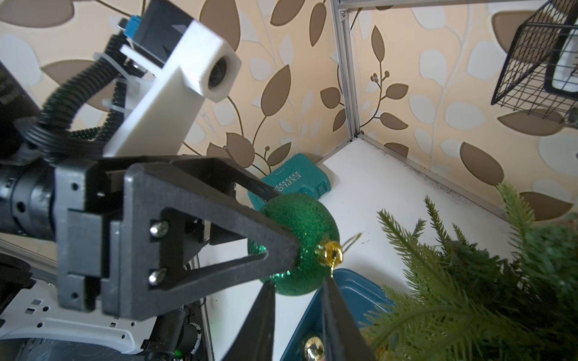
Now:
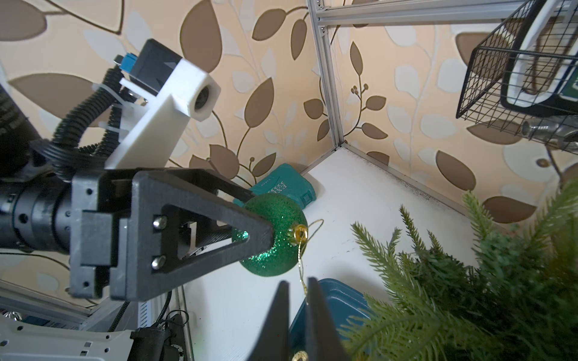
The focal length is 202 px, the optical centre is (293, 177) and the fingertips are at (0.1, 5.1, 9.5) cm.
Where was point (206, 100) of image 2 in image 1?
[224, 76]
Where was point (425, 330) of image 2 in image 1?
[456, 321]
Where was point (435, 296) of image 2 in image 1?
[466, 289]
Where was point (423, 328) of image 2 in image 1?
[455, 320]
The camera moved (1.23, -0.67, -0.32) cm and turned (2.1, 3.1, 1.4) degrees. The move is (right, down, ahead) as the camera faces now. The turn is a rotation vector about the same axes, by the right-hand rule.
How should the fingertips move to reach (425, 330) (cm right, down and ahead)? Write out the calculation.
Same point in image 1: (456, 321)
Lens distortion: small
Corrected for the turn = (456, 321) rotated by (-2.1, -3.1, -1.4) degrees = (446, 322)
Shift in x = 446 - 425 = 21 px
Pixels from centre = 446 - 293 = 153 px
Depth = (focal length * move right - pixels from centre * move ahead) / shift = (202 * 1.23 - 153 * (-0.32)) / 21 = (248.46 - (-48.96)) / 21 = 297.42 / 21 = 14.2 cm
Right of the camera: about 9.3 cm
Down from the camera: about 10.1 cm
Offset = (right, down, depth) - fingertips = (9.3, 10.1, 14.2) - (0.1, 5.1, 9.5) = (9.2, 5.0, 4.7) cm
Between the fingers? no
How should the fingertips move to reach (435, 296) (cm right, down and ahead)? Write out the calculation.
Same point in image 1: (466, 289)
Lens distortion: small
Corrected for the turn = (466, 289) rotated by (-2.1, -3.1, -1.4) degrees = (454, 290)
Shift in x = 454 - 435 = 19 px
Pixels from centre = 454 - 293 = 161 px
Depth = (focal length * move right - pixels from centre * move ahead) / shift = (202 * 1.23 - 161 * (-0.32)) / 19 = (248.46 - (-51.52)) / 19 = 299.98 / 19 = 15.8 cm
Right of the camera: about 11.1 cm
Down from the camera: about 8.7 cm
Offset = (right, down, depth) - fingertips = (11.1, 8.7, 15.8) - (0.1, 5.1, 9.5) = (11.0, 3.6, 6.3) cm
Between the fingers? no
